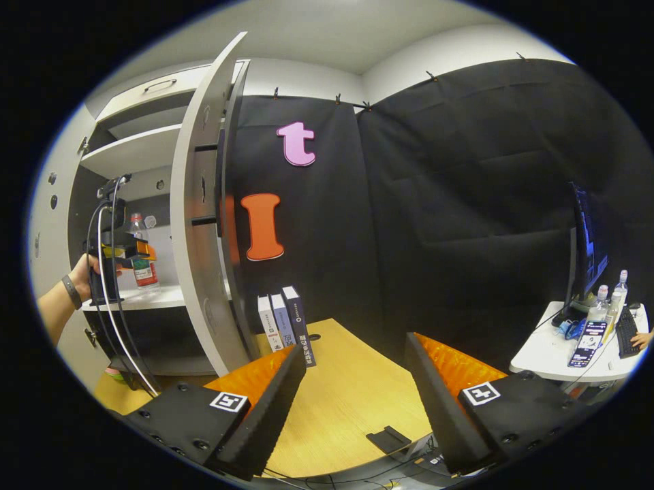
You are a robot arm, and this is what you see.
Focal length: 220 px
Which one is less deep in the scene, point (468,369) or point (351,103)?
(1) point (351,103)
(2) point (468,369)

(2)

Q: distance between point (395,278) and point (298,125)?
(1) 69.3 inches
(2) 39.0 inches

(2)

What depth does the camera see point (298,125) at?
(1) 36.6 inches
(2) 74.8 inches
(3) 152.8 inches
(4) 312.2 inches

(1)

